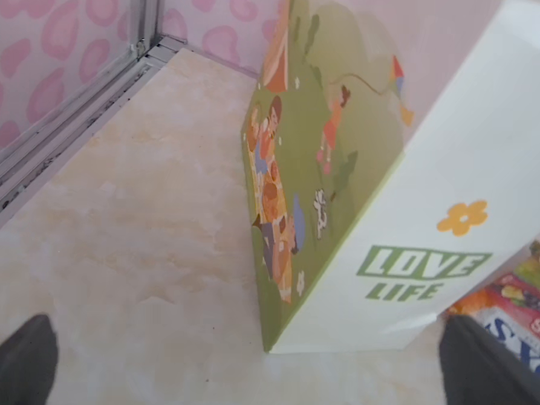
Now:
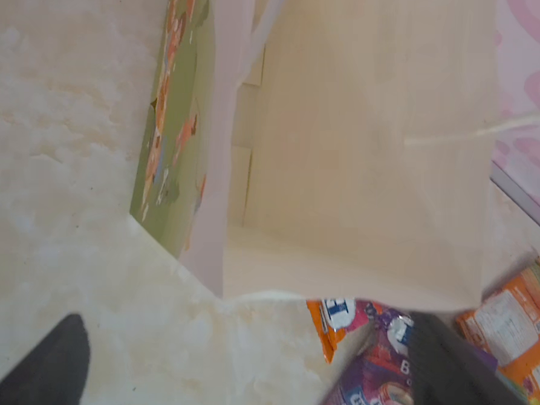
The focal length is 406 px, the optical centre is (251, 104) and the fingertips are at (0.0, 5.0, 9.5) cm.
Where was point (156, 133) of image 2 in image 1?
[278, 240]
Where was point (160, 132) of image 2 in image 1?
[286, 233]
